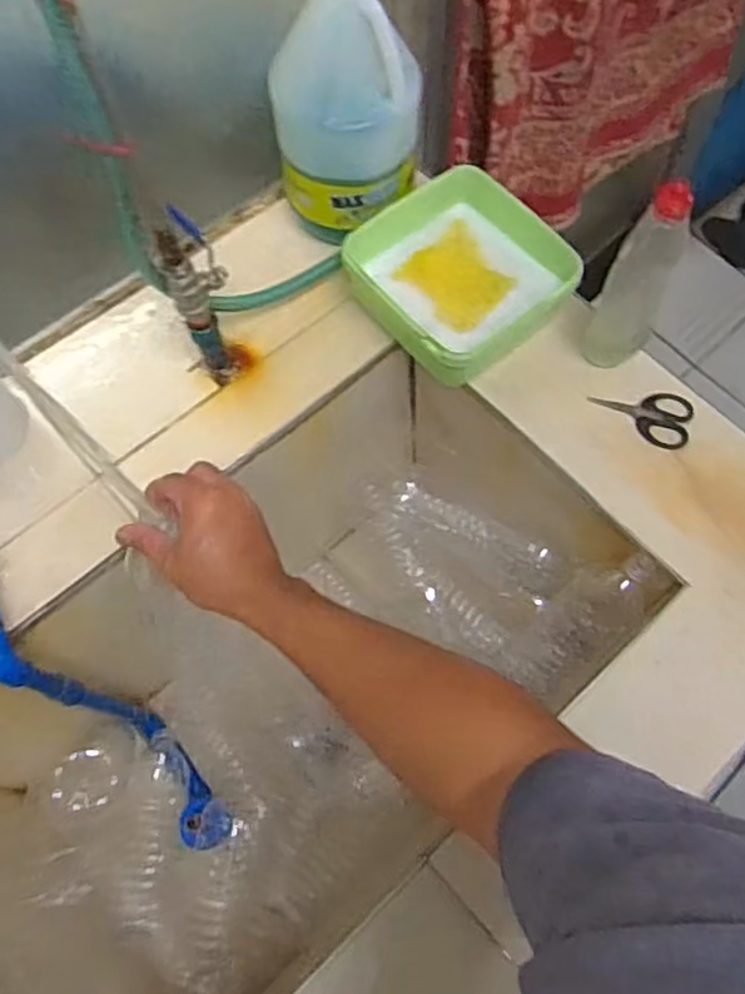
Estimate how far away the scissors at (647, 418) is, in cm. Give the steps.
Opposite edges: (588, 398), (692, 420)
Physical size parallel to the image plane ≈ 11.1 cm
Apparent size = √((692 − 588)² + (420 − 398)²) = 106 px
Focal length ≈ 770 px
Distance = focal length × physical size / apparent size = 770 × 11.1 / 106 = 80.6 cm
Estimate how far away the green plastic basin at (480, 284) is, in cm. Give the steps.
Opposite edges: (390, 204), (526, 340)
Physical size parallel to the image plane ≈ 20.5 cm
Apparent size = √((526 − 390)² + (340 − 204)²) = 192 px
Distance = focal length × physical size / apparent size = 770 × 20.5 / 192 = 82.2 cm
